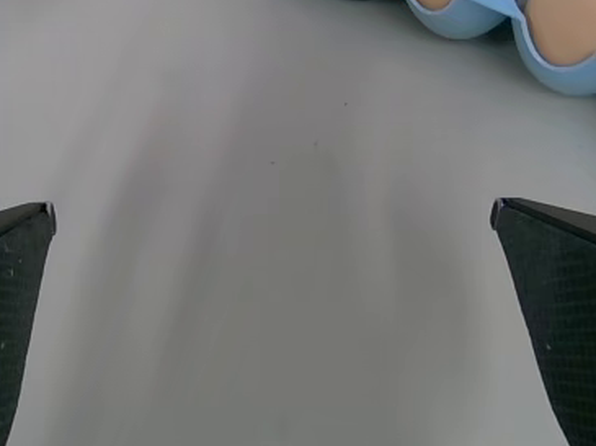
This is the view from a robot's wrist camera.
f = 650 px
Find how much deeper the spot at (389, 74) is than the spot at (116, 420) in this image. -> 8.2cm
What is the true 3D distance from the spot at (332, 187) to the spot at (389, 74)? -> 6.1cm
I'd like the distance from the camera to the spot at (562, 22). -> 20.4cm
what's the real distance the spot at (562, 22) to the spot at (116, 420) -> 17.5cm
